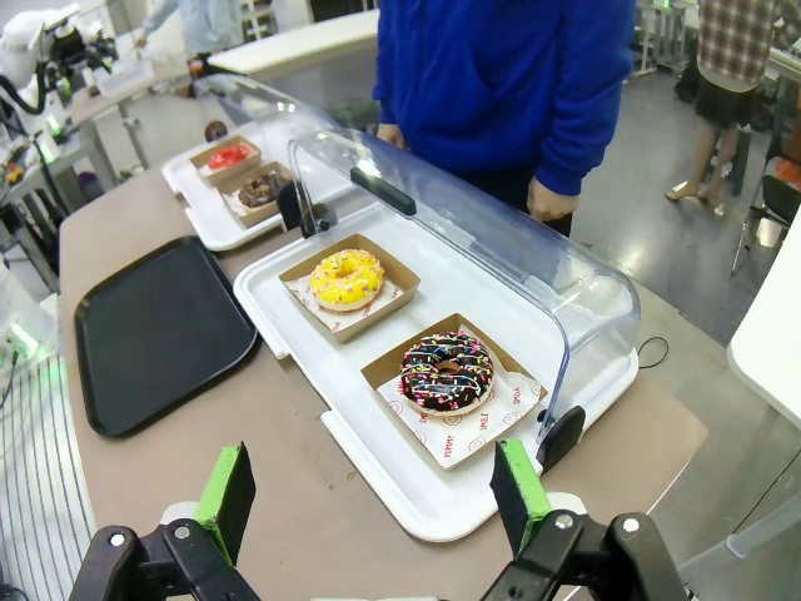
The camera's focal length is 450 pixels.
1. What's the yellow donut near column 348, row 278's width?
Around 4 inches
2. Which of the yellow donut near column 348, row 278 or the white display tray near column 438, row 503 is the shorter distance from the camera?
The white display tray
3. Which one is more distant from the lens: the black tray near column 163, row 328 or the sprinkled chocolate donut near column 446, row 369?
The black tray
4. please estimate depth for the shallow square brown cardboard holder near column 398, row 274
Around 22 inches
5. How much is the width of the sprinkled chocolate donut near column 446, row 369?
Around 4 inches
